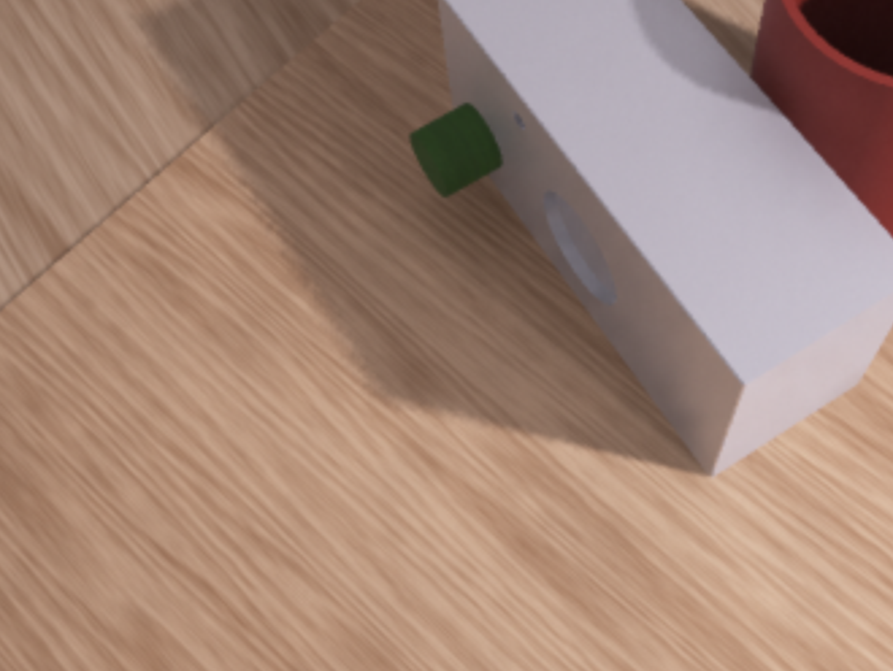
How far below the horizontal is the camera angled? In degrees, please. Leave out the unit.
66

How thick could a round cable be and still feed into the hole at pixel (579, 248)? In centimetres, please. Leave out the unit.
4.0

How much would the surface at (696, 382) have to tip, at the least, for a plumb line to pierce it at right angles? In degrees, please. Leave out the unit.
90

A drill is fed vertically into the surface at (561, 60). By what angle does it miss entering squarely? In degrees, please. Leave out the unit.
0

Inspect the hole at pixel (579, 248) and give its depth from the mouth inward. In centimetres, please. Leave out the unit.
0.5

